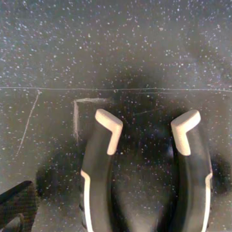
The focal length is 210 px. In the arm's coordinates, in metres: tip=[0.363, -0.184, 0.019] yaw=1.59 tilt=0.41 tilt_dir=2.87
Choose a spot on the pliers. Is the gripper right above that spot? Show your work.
Pliers: pixel (100, 168)
Spot straight below the gripper: (133, 189)
Error right in the picture ≈ -0.015 m
Error up in the picture ≈ 0.015 m
Picture right, in the arm's axes = (cos(yaw), sin(yaw)) = (cos(1.59), sin(1.59)) = (-0.019, 1.000)
Picture up, in the arm's axes = (-sin(yaw), cos(yaw)) = (-1.000, -0.019)
Move = error right · picture right + error up · picture up = -0.015 · (-0.019, 1.000) + 0.015 · (-1.000, -0.019) = (-0.015, -0.015) m
Goal = tip + move = (0.363, -0.184) + (-0.015, -0.015) = (0.348, -0.199) m
Length of the move = √((-0.015)² + (-0.015)²) = 0.021 m
Lined up (within 0.02 m)? 0.021 ≥ 0.02, so no
